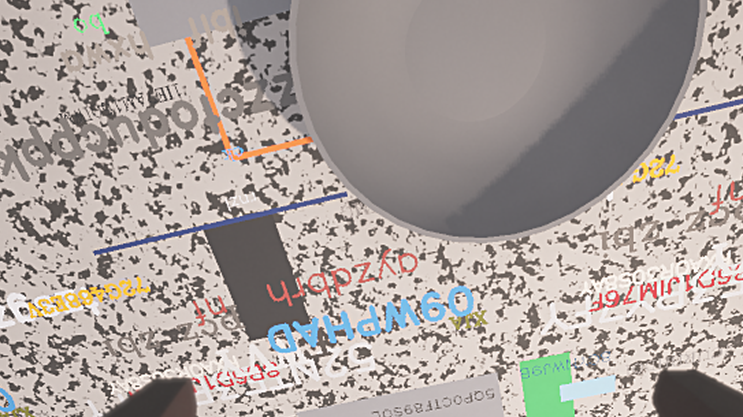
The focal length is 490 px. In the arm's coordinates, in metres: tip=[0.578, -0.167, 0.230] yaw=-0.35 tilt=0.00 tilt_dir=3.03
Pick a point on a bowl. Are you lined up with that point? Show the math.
Bowl: at (493, 67)
Spot straight below the gripper: (386, 141)
Offset right in the picture ≈ 0.056 m
Offset up in the picture ≈ 0.035 m
Picture right, in the arm's axes = (cos(yaw), sin(yaw)) = (cos(-0.35), sin(-0.35)) = (0.939, -0.343)
Picture up, in the arm's axes = (-sin(yaw), cos(yaw)) = (0.343, 0.939)
Move = offset right × picture right + offset up × picture up = 0.056 × (0.939, -0.343) + 0.035 × (0.343, 0.939) = (0.065, 0.014) m
Goal = tip + move = (0.578, -0.167) + (0.065, 0.014) = (0.643, -0.153) m
Length of the move = √(0.065² + 0.014²) = 0.066 m
Lined up (within 0.02 m)? 0.066 ≥ 0.02, so no
